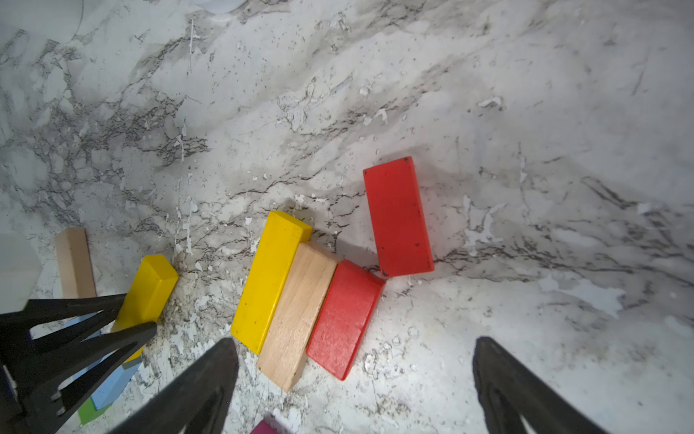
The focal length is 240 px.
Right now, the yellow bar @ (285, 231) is 9.1 cm from the gripper tips.
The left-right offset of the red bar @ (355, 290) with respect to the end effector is 0.3 cm right.
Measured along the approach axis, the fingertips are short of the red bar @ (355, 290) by 5.0 cm.
